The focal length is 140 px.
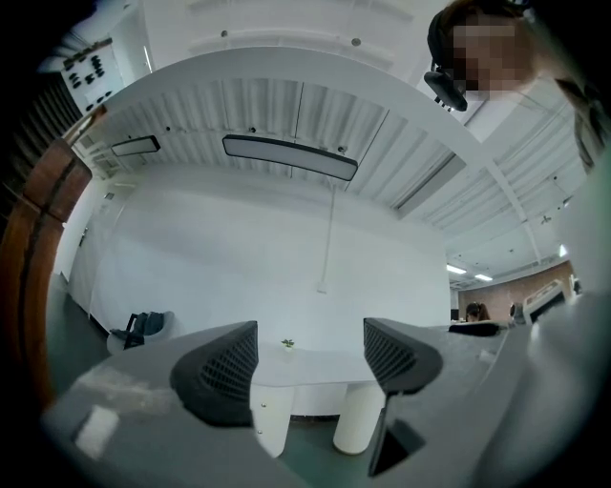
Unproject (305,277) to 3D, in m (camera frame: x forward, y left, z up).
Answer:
(1.299, 0.042, -0.291)

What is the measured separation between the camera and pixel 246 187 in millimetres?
1528

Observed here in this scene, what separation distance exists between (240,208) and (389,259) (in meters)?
1.780

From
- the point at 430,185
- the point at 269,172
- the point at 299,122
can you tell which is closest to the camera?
the point at 299,122

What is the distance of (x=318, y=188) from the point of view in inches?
67.35

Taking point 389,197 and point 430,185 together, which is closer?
point 430,185

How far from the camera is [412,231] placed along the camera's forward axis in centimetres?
180.3

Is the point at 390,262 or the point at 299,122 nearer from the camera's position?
the point at 299,122

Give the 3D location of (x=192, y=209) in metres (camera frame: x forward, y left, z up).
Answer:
(1.307, 1.313, 0.415)

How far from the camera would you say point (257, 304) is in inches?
44.66

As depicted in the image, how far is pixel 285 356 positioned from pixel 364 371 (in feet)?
2.542

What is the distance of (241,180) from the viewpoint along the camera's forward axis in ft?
5.085

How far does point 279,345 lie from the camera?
104.3 cm

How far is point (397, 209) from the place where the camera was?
183.9 cm

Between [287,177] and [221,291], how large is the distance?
4.829ft

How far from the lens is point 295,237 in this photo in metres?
1.420

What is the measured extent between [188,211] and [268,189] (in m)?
0.953

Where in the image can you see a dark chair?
(143,328)
